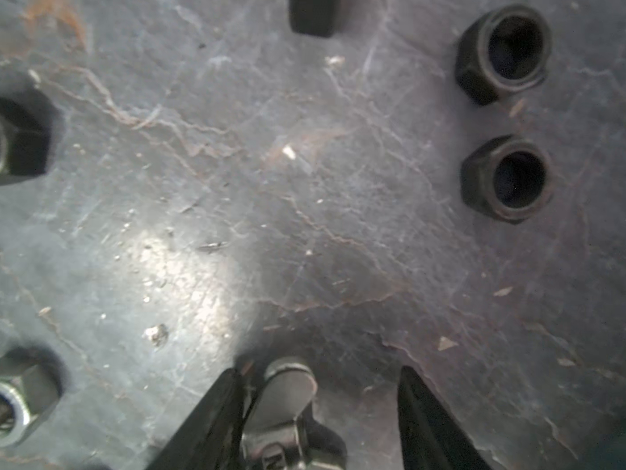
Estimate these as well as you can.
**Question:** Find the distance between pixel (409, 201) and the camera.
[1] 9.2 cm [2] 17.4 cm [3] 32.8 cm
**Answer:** 1

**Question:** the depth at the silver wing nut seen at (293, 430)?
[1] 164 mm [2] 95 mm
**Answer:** 2

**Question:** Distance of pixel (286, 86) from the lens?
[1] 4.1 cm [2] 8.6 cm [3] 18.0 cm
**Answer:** 2

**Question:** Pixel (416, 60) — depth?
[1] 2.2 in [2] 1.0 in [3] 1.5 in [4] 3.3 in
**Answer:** 4

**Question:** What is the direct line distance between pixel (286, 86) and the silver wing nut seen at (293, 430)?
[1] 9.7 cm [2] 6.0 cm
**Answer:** 1

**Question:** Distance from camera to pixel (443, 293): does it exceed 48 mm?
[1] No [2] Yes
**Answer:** 2

